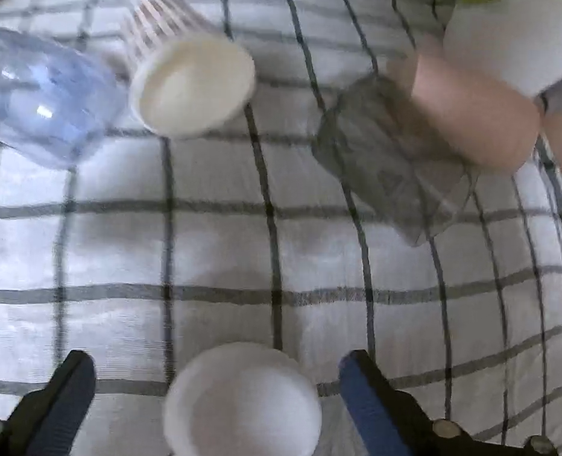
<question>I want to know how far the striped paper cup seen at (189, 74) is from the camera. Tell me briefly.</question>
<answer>About 18.8 cm from the camera.</answer>
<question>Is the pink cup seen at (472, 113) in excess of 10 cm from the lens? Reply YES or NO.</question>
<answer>YES</answer>
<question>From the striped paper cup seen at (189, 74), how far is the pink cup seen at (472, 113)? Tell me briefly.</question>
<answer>Close to 19.0 cm.</answer>
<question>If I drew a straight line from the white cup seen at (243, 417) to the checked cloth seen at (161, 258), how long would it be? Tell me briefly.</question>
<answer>About 10.6 cm apart.</answer>
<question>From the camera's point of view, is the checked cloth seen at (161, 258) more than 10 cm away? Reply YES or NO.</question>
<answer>YES</answer>
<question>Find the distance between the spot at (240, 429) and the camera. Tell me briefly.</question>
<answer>12.0 cm or so.</answer>
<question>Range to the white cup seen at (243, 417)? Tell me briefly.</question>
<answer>12.2 cm or so.</answer>
